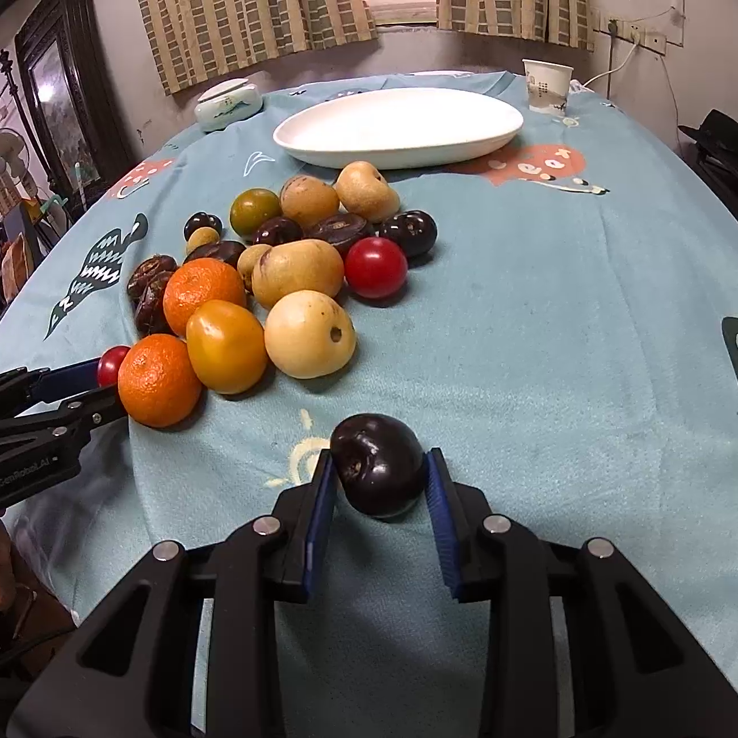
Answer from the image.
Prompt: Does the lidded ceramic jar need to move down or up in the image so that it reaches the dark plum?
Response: down

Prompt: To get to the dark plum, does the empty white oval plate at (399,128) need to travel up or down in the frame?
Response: down

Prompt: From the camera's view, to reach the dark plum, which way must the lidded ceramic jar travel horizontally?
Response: right

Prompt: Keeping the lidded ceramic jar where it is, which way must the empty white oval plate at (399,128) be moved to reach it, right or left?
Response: left

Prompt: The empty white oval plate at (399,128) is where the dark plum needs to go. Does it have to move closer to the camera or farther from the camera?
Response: farther

